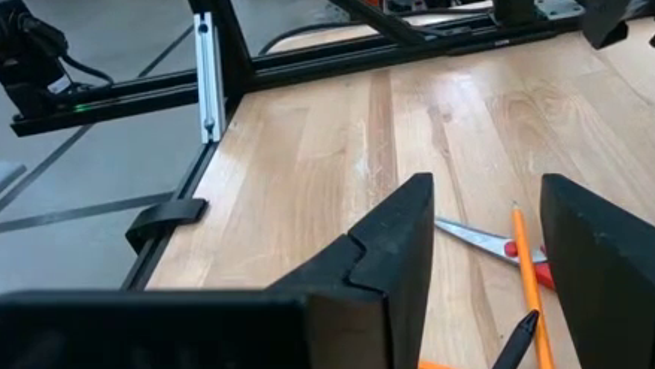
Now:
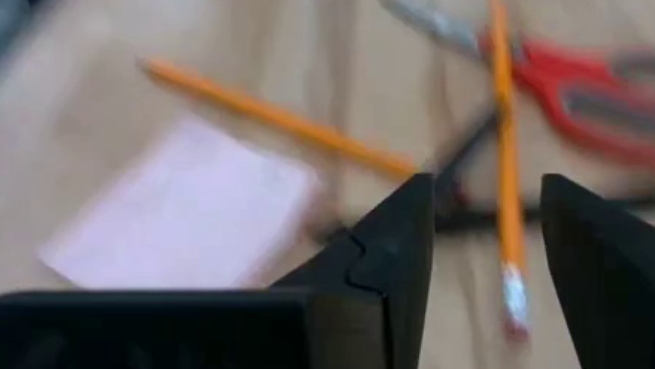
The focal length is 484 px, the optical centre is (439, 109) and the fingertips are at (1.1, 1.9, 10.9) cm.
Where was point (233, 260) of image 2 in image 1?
out of view
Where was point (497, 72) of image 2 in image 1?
[525, 278]
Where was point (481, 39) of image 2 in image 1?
[507, 247]
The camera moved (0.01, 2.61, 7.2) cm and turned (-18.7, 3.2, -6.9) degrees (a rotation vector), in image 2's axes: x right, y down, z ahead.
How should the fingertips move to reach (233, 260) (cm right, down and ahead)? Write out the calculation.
Same point in image 1: out of view, so can't triangulate
Depth ≈ 17.3 cm
Right of the camera = (x - centre x) * depth / focal length = (233 - 439) * 17.3 / 484 = -7.4 cm
Down from the camera = (y - centre y) * depth / focal length = (260 - 109) * 17.3 / 484 = 5.4 cm
From the fingertips = (right, down, depth) - fingertips = (-7.4, 5.4, 17.3) - (1.1, 1.9, 10.9) = (-8.5, 3.5, 6.4) cm
Between the fingers? no
